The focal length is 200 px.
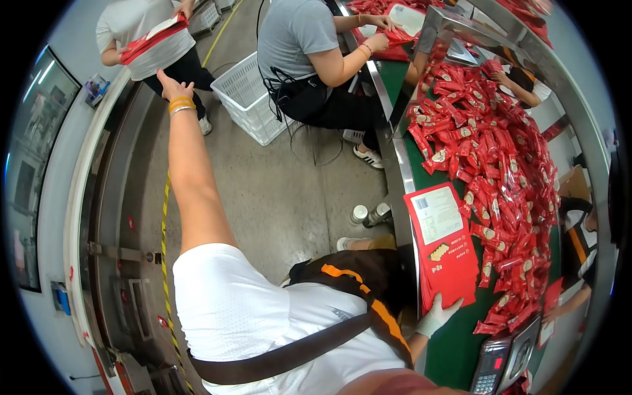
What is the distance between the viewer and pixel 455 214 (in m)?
0.522

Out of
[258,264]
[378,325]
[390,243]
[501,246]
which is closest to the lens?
[378,325]

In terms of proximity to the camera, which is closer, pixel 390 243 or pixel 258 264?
pixel 390 243

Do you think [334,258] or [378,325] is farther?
[334,258]

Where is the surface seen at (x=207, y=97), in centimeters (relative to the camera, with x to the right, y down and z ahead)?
(-102.7, -95.9, 155.9)

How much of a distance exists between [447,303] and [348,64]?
0.797 m

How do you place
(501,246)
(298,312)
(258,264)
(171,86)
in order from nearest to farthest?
(298,312), (171,86), (501,246), (258,264)

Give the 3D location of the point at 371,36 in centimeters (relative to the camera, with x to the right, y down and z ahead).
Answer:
(20.8, -59.1, 54.5)

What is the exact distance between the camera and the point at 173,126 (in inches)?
12.13

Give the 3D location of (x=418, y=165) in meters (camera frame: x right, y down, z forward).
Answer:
(0.330, -0.101, 0.581)

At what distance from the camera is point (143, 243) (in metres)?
1.146

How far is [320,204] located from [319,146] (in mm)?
409

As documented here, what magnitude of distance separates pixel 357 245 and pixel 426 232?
0.482 metres

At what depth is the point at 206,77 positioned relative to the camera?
3.518 feet

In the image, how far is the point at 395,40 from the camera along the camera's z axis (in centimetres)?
55.2

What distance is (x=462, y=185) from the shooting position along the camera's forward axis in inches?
22.19

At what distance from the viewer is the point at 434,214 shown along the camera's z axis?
52.2cm

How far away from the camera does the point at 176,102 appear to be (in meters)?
0.317

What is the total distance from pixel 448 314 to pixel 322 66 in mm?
808

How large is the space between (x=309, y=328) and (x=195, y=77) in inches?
57.81

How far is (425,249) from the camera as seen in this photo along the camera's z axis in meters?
0.503

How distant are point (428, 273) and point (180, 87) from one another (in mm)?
791

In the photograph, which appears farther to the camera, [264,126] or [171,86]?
[264,126]
